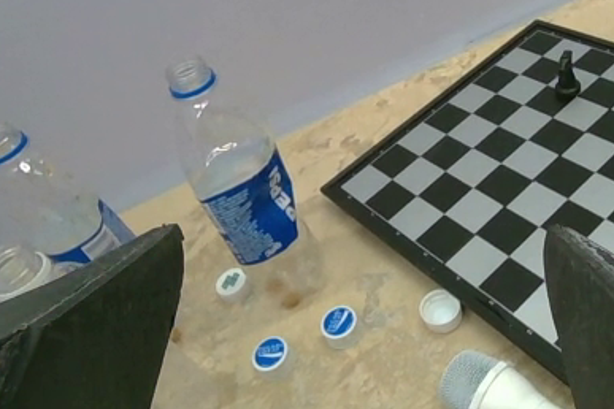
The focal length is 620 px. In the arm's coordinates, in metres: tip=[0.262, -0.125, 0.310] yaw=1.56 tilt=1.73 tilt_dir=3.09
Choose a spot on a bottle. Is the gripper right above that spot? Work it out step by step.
Bottle: at (65, 221)
Going straight down, the gripper lands: below the picture
Gap right in the picture ≈ -0.269 m
Gap up in the picture ≈ 0.200 m
Picture right, in the arm's axes = (cos(yaw), sin(yaw)) = (cos(1.56), sin(1.56)) = (0.011, 1.000)
Picture up, in the arm's axes = (-sin(yaw), cos(yaw)) = (-1.000, 0.011)
Move = gap right * picture right + gap up * picture up = -0.269 * (0.011, 1.000) + 0.200 * (-1.000, 0.011) = (-0.203, -0.267) m
New position = tip + move = (0.262, -0.125) + (-0.203, -0.267) = (0.059, -0.392) m
Distance to move = sqrt((-0.203)^2 + (-0.267)^2) = 0.335 m
Lined up (within 0.02 m)? 0.335 >= 0.02, so no
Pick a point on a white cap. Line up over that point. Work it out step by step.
White cap: at (440, 308)
Going straight down, the gripper lands: below the picture
Gap right in the picture ≈ -0.036 m
Gap up in the picture ≈ 0.182 m
Picture right, in the arm's axes = (cos(yaw), sin(yaw)) = (cos(1.56), sin(1.56)) = (0.011, 1.000)
Picture up, in the arm's axes = (-sin(yaw), cos(yaw)) = (-1.000, 0.011)
Move = gap right * picture right + gap up * picture up = -0.036 * (0.011, 1.000) + 0.182 * (-1.000, 0.011) = (-0.182, -0.034) m
New position = tip + move = (0.262, -0.125) + (-0.182, -0.034) = (0.080, -0.159) m
Distance to move = sqrt((-0.182)^2 + (-0.034)^2) = 0.185 m
Lined up already (within 0.02 m)? 0.185 >= 0.02, so no
